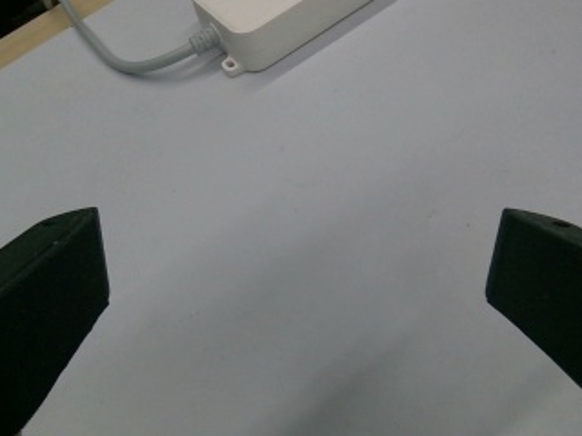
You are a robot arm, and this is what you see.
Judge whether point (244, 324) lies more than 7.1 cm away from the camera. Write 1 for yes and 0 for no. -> 1
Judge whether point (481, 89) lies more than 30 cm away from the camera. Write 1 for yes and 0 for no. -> 0
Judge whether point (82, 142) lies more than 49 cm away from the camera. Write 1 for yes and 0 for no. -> 0
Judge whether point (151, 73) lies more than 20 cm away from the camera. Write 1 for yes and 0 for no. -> 1
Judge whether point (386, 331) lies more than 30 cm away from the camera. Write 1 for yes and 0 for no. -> 0
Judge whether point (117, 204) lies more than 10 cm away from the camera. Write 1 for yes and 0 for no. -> 1
